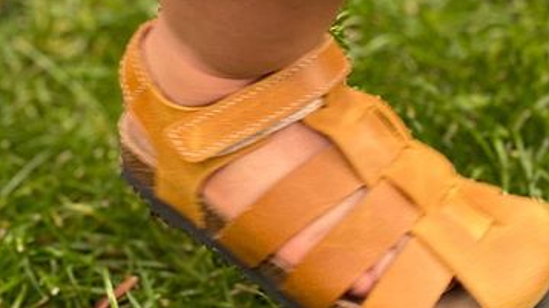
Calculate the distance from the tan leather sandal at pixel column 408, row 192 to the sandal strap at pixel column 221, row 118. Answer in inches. Estimated: 2.3 inches.
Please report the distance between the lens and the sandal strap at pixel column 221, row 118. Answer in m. It's 0.566 meters away.
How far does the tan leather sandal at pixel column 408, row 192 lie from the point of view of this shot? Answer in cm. 57.1 centimeters.
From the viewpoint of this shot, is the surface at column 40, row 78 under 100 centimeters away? yes
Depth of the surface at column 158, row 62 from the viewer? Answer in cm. That's 58.1 centimeters.
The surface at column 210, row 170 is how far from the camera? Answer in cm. It's 57.1 centimeters away.
